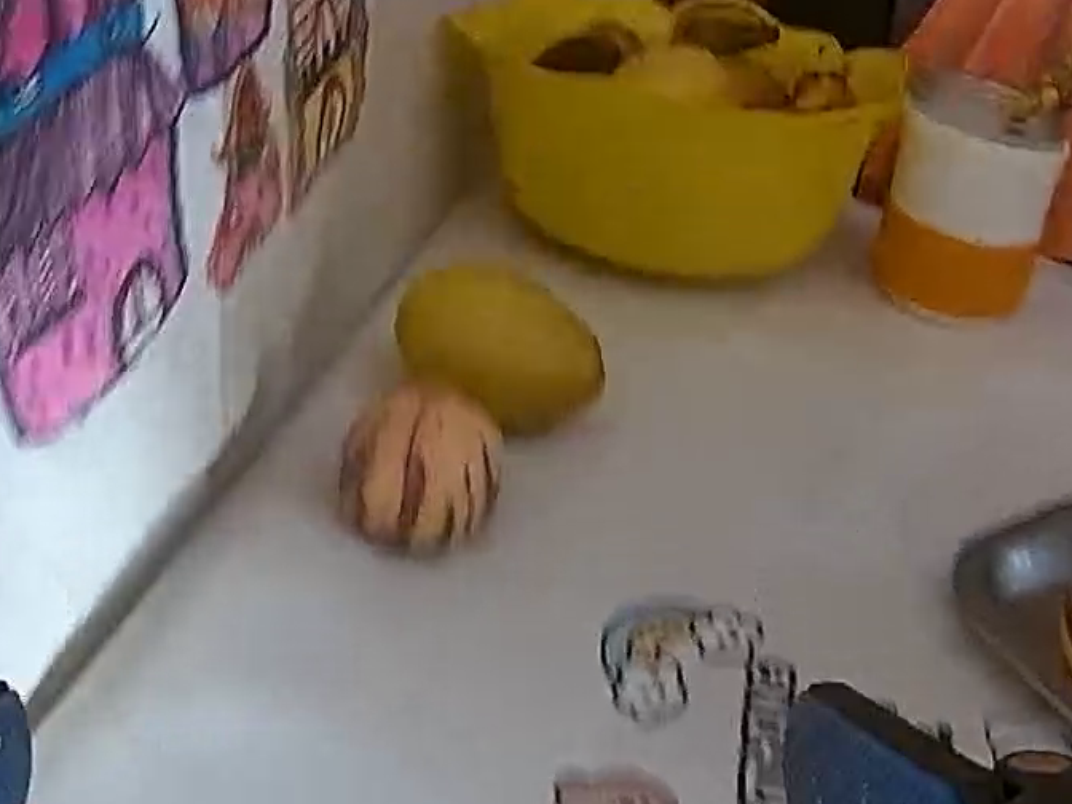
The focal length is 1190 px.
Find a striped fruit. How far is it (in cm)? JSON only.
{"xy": [423, 482], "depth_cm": 33.4}
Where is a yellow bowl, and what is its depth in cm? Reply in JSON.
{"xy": [670, 179], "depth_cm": 47.9}
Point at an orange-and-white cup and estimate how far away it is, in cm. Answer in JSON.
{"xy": [965, 211], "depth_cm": 49.5}
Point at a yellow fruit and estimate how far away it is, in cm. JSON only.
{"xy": [503, 346], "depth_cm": 39.2}
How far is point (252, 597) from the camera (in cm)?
32.3
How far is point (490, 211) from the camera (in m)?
0.591
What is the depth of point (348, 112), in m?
0.396
